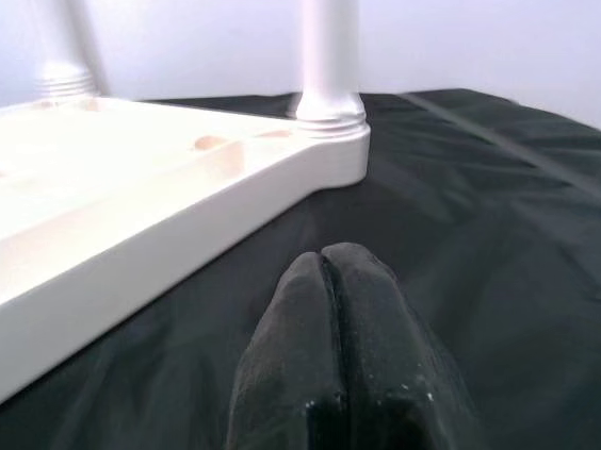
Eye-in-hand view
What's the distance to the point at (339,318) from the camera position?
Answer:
Its depth is about 6.9 centimeters.
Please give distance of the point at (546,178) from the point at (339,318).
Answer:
~28.4 centimeters
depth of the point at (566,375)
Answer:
14.4 centimeters from the camera.
